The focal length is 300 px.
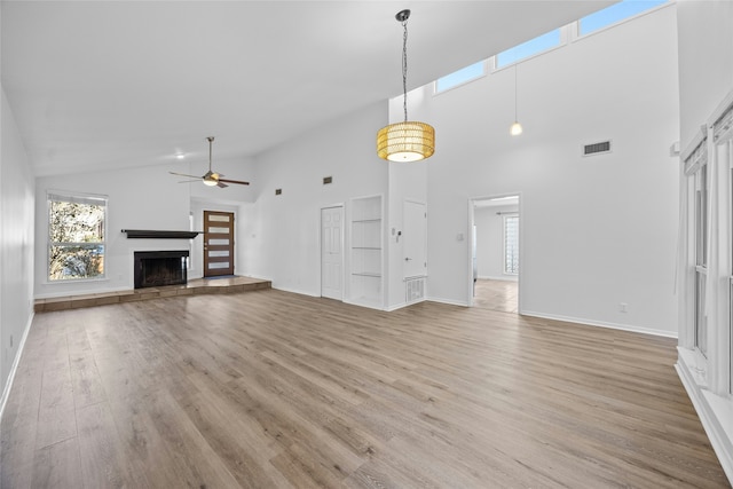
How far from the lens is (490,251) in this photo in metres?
10.3

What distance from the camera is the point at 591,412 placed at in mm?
2139

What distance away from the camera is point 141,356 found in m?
3.20

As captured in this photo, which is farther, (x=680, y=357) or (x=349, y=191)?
(x=349, y=191)

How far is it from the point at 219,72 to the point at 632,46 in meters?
5.41

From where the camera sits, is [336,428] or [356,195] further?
[356,195]

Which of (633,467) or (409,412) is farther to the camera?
(409,412)

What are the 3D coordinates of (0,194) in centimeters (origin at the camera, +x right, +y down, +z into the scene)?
(-272, -37, 221)

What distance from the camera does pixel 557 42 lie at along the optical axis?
4754 mm

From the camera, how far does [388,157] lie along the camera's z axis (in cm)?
306

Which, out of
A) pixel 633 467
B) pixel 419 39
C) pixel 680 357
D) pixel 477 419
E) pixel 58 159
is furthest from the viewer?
pixel 58 159

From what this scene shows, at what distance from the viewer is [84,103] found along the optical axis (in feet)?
9.68

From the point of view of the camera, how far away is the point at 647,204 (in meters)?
4.04

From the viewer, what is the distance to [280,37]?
2791mm

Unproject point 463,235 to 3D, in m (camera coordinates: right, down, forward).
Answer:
(1.89, -0.18, 5.81)

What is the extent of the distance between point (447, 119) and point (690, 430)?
560 centimetres

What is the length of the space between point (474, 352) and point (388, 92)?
4.14m

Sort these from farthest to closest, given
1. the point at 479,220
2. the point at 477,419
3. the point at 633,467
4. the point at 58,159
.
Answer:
the point at 479,220, the point at 58,159, the point at 477,419, the point at 633,467

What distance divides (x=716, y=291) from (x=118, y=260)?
9077 millimetres

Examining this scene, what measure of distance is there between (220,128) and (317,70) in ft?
7.57

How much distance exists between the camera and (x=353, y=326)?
14.3 feet

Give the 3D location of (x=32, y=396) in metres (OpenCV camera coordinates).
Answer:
(-2.67, 1.22, 2.38)

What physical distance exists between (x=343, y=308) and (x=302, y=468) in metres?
3.90
